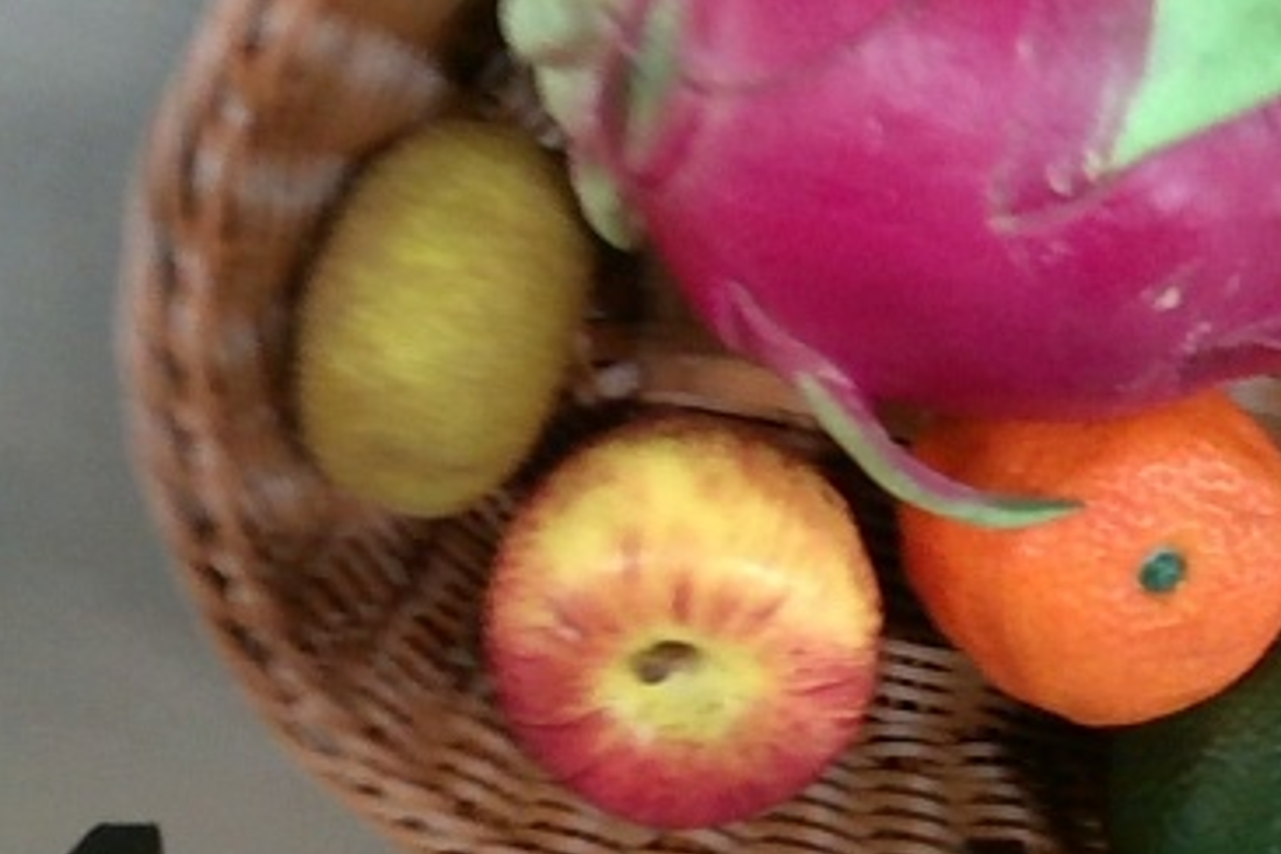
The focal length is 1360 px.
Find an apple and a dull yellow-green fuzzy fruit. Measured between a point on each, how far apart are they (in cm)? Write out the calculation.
Apple: at (680, 607), depth ≈ 22.4 cm
Dull yellow-green fuzzy fruit: at (446, 292), depth ≈ 21.2 cm
Offset across the image ≈ 6.3 cm
Depth offset = 22.4 − 21.2 = 1.2 cm
Distance = √(offset across the image² + depth offset²) = √(6.3² + 1.2²) = 6.4 cm
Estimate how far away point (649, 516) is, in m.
0.224
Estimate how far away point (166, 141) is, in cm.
21.4
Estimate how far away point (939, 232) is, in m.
0.179
